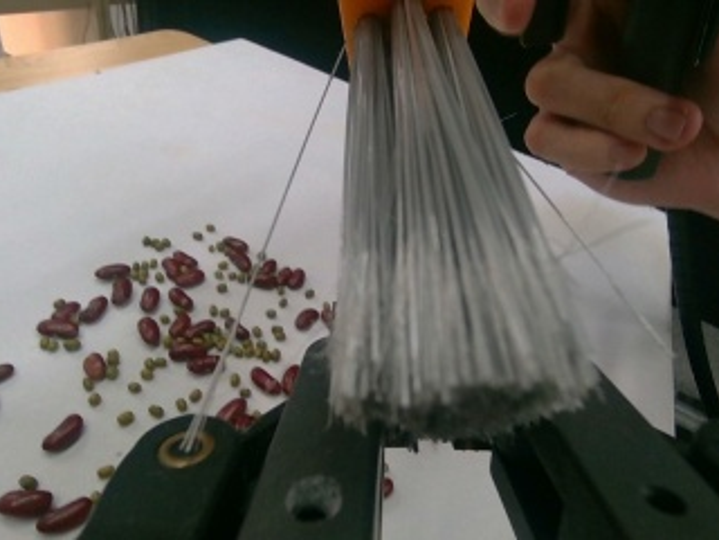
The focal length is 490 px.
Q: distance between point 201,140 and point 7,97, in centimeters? My estimate is 14.5 cm.
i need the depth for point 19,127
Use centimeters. Approximately 34.0 cm.
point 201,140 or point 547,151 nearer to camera It looks like point 547,151 is nearer.
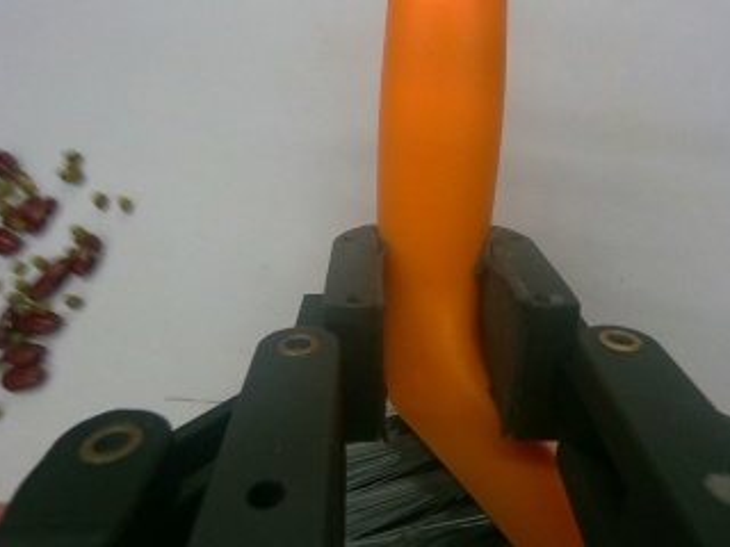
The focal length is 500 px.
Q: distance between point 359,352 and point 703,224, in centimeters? My estimate is 11.7 cm.
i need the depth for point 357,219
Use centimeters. Approximately 16.0 cm.
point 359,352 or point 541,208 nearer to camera It looks like point 359,352 is nearer.
